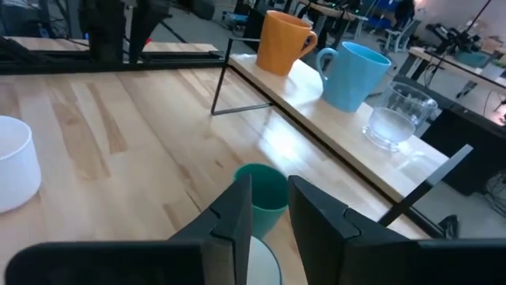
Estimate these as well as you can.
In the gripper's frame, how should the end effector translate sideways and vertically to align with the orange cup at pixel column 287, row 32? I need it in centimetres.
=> right 5.1 centimetres; up 7.6 centimetres
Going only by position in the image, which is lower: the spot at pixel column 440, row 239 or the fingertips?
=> the spot at pixel column 440, row 239
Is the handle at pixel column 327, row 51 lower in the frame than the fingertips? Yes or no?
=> no
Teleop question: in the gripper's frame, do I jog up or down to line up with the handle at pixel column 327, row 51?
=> up
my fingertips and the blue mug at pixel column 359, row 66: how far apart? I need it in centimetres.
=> 37.0 centimetres
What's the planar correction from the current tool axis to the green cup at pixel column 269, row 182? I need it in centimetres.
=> right 1.4 centimetres; down 12.5 centimetres
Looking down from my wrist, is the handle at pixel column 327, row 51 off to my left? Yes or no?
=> no
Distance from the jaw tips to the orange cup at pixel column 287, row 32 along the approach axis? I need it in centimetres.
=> 39.3 centimetres
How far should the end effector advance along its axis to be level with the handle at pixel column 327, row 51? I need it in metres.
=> 0.368 metres
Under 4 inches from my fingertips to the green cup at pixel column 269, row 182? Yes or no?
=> no
